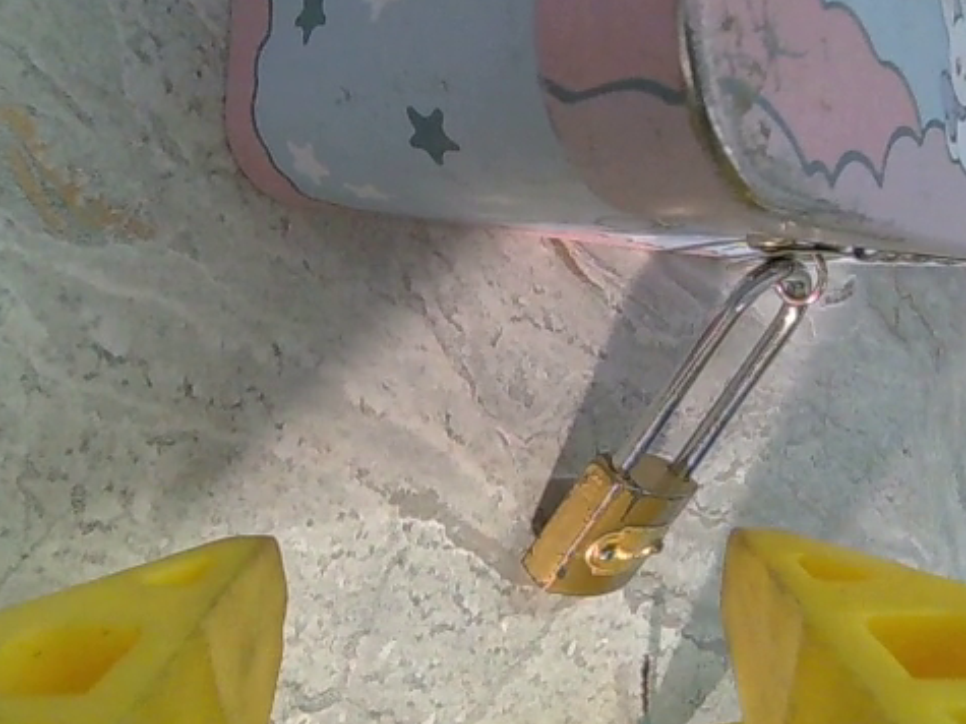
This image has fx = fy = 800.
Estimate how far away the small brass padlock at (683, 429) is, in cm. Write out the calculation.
True size: about 7.3 cm
Edges: (559, 593), (806, 269)
Size in pixels = sqrt((806 - 559)^2 + (593 - 269)^2) = 407 px
Distance from the camera = focal length * true size / size in pixels = 800 * 7.3 / 407 = 14.3 cm
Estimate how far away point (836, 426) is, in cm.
25.7
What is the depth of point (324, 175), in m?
0.100
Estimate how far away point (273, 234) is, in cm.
11.4
